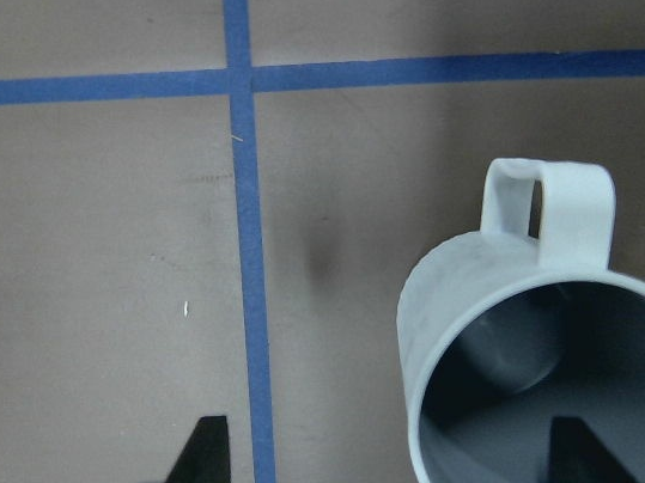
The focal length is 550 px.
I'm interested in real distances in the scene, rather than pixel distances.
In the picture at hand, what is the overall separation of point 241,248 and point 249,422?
8.5cm

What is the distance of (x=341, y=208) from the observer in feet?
0.786

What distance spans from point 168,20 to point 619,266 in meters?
0.216

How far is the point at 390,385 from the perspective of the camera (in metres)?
0.253

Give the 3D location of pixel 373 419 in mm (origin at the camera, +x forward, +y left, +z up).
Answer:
(257, -24, -83)

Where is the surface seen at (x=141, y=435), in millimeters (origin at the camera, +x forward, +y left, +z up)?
(267, 87, -94)

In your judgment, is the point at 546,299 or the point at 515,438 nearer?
the point at 515,438

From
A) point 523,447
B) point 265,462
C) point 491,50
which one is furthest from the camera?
point 265,462

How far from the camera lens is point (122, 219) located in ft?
0.811

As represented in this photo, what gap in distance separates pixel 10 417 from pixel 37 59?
0.554 ft

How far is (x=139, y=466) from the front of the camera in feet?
0.886

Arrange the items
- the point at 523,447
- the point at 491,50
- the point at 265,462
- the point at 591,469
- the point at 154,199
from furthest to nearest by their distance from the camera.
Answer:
the point at 265,462 > the point at 154,199 > the point at 491,50 > the point at 523,447 > the point at 591,469

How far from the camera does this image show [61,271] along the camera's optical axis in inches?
9.99

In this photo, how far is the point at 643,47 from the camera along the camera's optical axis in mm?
218

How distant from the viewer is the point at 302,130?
0.234 metres

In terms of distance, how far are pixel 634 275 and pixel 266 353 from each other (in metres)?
0.166

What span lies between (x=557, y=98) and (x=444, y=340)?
0.430 feet

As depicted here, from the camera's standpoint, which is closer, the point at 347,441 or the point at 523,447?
the point at 523,447

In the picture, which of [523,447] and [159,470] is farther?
[159,470]

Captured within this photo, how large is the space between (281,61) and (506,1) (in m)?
0.093

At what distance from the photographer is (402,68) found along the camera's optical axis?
227 mm

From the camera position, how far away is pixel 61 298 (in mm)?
256

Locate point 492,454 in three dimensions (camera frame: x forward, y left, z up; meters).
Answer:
(0.195, -0.061, -0.076)
